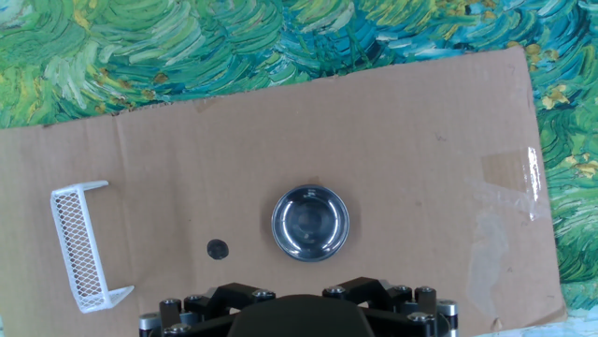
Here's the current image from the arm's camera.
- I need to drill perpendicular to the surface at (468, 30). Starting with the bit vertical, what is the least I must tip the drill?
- 0 degrees
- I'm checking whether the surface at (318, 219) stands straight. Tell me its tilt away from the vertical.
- 86 degrees
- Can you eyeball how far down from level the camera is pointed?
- 90 degrees
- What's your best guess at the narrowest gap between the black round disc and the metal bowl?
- 51 mm
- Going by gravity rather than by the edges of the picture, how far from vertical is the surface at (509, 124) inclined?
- 89 degrees
